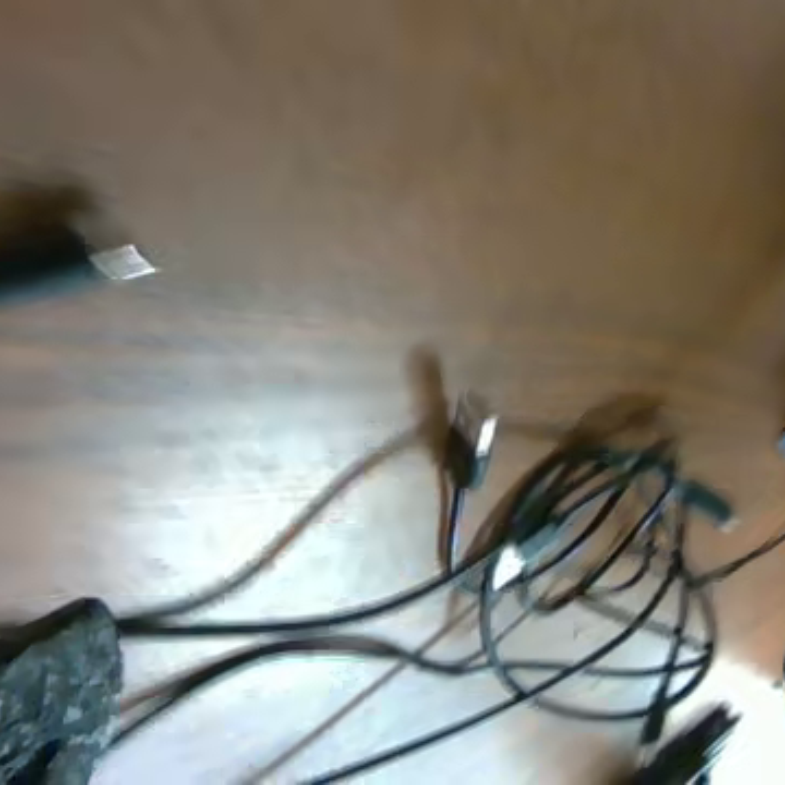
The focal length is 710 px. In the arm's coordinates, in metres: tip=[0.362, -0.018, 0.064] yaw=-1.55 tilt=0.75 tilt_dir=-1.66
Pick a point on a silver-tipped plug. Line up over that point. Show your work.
Silver-tipped plug: pixel (123, 262)
Spot straight below the gripper: (204, 412)
Gap right in the image ≈ -0.009 m
Gap up in the image ≈ 0.034 m
Image right, in the arm's axes = (cos(yaw), sin(yaw)) = (cos(-1.55), sin(-1.55)) = (0.021, -1.000)
Image up, in the arm's axes = (-sin(yaw), cos(yaw)) = (1.000, 0.021)
Move = gap right * image right + gap up * image up = -0.009 * (0.021, -1.000) + 0.034 * (1.000, 0.021) = (0.034, 0.010) m
Goal = tip + move = (0.362, -0.018) + (0.034, 0.010) = (0.396, -0.008) m
Distance to move = sqrt(0.034^2 + 0.010^2) = 0.035 m
Already lined up (within 0.02 m)? 0.035 >= 0.02, so no
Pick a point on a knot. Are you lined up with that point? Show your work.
Knot: pixel (589, 548)
Spot straight below the gripper: (204, 412)
Gap right in the image ≈ 0.151 m
Gap up in the image ≈ -0.133 m
Image right, in the arm's axes = (cos(yaw), sin(yaw)) = (cos(-1.55), sin(-1.55)) = (0.021, -1.000)
Image up, in the arm's axes = (-sin(yaw), cos(yaw)) = (1.000, 0.021)
Move = gap right * image right + gap up * image up = 0.151 * (0.021, -1.000) + (-0.133) * (1.000, 0.021) = (-0.130, -0.154) m
Goal = tip + move = (0.362, -0.018) + (-0.130, -0.154) = (0.232, -0.172) m
Distance to move = sqrt((-0.130)^2 + (-0.154)^2) = 0.202 m
Lined up (within 0.02 m)? 0.202 >= 0.02, so no
